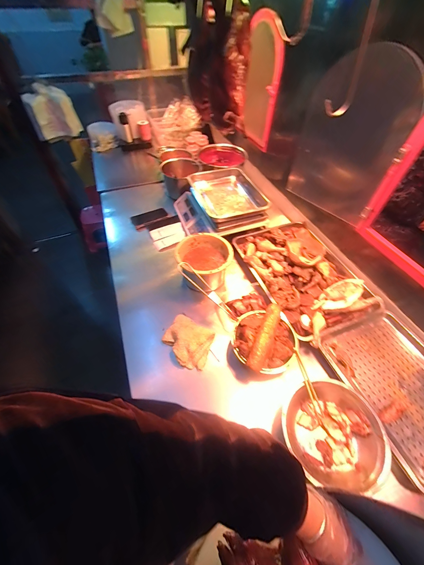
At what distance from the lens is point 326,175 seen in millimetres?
1178

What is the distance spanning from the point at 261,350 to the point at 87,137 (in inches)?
77.76

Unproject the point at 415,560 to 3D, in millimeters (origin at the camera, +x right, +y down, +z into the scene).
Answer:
(334, 457, 385)

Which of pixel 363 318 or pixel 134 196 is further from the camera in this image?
pixel 134 196

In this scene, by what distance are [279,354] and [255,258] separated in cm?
40.0

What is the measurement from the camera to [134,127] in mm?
1570

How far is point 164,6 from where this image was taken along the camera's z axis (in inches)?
50.72

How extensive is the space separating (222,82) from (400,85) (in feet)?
2.548

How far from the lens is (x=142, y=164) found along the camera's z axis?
1615mm

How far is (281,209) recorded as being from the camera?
4.832 feet

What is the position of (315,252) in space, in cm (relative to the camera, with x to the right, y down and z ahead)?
(39.5, -11.4, 89.1)

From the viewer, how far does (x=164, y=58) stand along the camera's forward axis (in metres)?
1.554

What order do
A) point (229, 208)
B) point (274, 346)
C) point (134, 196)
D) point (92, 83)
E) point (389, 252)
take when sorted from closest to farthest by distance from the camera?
point (274, 346), point (389, 252), point (229, 208), point (134, 196), point (92, 83)

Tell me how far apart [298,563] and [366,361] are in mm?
494

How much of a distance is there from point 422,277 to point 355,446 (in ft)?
1.575

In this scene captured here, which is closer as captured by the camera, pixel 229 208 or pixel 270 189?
pixel 229 208

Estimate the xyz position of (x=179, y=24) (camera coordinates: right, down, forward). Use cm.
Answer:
(-19.7, -155.7, 141.7)

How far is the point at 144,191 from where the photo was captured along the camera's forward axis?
130.9 cm

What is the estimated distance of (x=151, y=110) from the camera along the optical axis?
1719mm

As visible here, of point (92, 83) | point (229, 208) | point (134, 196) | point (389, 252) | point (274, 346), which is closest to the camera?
point (274, 346)

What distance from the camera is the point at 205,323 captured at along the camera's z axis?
2.592 ft

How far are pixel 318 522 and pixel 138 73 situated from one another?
2240 mm

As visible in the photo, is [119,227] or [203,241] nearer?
[203,241]
